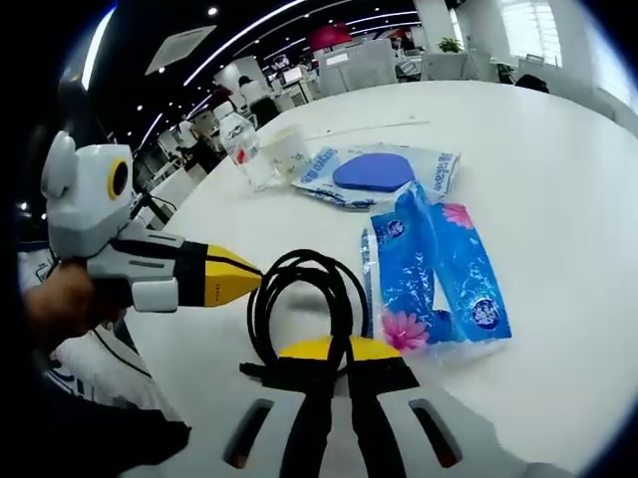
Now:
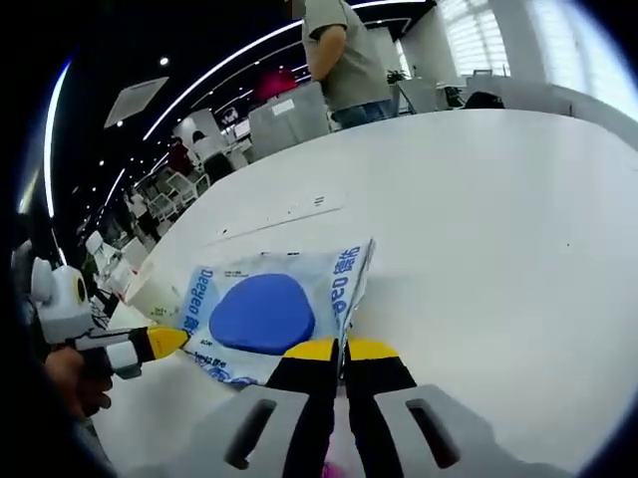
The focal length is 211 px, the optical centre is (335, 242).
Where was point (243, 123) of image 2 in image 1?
[293, 70]
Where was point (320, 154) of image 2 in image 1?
[397, 95]
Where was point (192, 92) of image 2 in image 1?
[239, 40]
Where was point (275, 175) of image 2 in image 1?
[359, 104]
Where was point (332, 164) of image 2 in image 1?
[412, 102]
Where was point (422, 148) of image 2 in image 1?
[479, 103]
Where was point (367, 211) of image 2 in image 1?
[449, 126]
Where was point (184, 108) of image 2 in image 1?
[229, 54]
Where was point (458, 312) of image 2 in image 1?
[508, 168]
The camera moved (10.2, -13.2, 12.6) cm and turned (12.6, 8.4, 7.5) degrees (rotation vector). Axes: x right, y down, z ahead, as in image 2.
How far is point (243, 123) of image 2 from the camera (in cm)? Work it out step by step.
Same point in image 1: (293, 70)
Lens distortion: too large to triangulate
Depth ≈ 281.4 cm
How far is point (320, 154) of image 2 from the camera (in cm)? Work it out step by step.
Same point in image 1: (397, 95)
Lens distortion: too large to triangulate
Depth ≈ 56.2 cm
